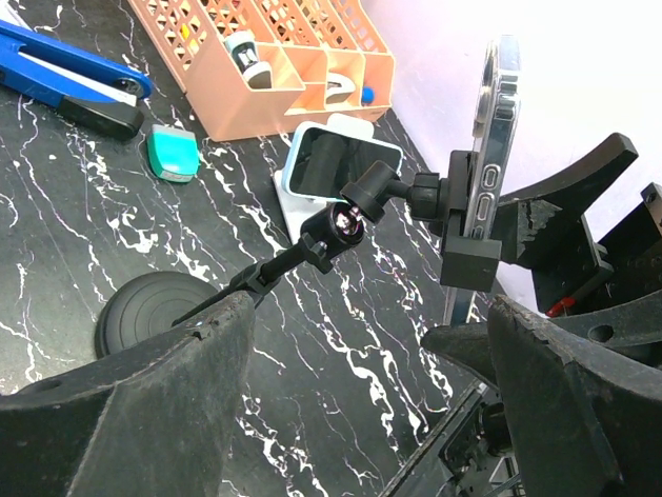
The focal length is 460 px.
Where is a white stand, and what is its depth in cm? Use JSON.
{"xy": [343, 125], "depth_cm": 47.4}
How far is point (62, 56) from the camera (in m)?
0.40
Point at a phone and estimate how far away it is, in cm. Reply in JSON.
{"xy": [331, 157], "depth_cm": 47.2}
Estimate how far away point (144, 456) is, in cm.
8.0
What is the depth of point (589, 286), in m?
0.25
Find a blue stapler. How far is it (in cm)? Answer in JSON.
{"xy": [88, 86], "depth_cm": 40.4}
